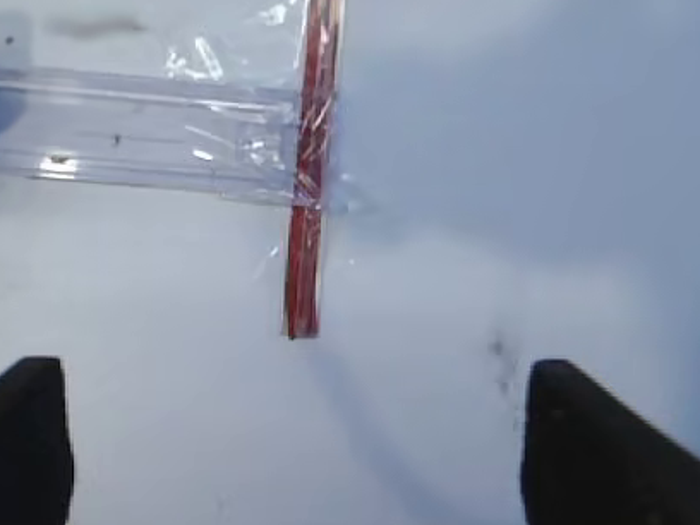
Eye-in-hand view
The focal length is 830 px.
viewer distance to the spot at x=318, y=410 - 11.4 inches
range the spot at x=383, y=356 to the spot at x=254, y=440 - 2.1 inches
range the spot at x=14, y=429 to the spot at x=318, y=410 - 7.7 inches
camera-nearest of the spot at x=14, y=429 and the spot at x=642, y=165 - the spot at x=14, y=429
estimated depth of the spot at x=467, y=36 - 10.9 inches
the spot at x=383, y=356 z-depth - 11.4 inches
